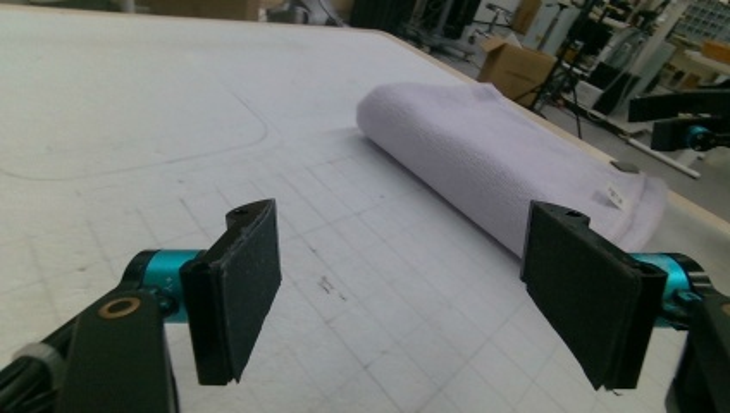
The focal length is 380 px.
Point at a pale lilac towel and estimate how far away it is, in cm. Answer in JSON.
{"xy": [493, 160], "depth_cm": 22.8}
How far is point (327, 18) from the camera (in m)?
2.378
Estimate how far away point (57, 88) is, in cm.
22.9
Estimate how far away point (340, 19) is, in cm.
245.0
